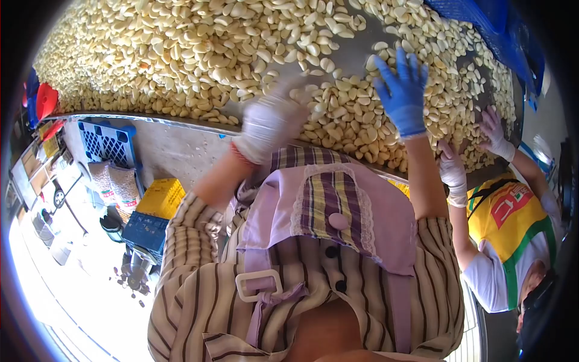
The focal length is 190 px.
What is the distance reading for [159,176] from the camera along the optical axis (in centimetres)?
189.7

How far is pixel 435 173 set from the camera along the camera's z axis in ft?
0.906

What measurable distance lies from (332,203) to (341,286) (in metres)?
0.084

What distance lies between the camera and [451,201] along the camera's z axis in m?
0.382

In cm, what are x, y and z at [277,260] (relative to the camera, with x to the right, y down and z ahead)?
(-1.3, 7.4, 17.5)

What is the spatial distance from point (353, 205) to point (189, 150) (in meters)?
1.721

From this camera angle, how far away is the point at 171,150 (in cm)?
158.5

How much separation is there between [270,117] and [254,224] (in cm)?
16.1

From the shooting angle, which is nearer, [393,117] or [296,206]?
[296,206]

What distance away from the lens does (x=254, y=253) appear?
155mm

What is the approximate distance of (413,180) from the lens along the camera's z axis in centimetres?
30.8

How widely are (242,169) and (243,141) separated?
4.4cm

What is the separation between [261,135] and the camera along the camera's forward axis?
0.278m

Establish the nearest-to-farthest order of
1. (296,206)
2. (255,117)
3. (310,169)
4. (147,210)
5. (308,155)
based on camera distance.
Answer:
(296,206) → (310,169) → (255,117) → (308,155) → (147,210)

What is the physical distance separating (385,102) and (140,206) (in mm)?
2518

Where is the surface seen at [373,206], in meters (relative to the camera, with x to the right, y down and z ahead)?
(0.097, 0.024, 0.201)

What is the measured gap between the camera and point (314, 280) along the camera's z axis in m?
0.148

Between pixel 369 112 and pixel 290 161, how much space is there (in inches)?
8.17

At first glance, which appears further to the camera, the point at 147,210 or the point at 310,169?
the point at 147,210

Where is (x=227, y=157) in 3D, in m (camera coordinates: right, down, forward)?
(-0.100, -0.045, 0.281)

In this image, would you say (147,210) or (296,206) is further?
(147,210)

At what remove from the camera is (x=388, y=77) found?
0.266 metres

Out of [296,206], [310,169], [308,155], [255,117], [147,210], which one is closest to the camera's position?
[296,206]
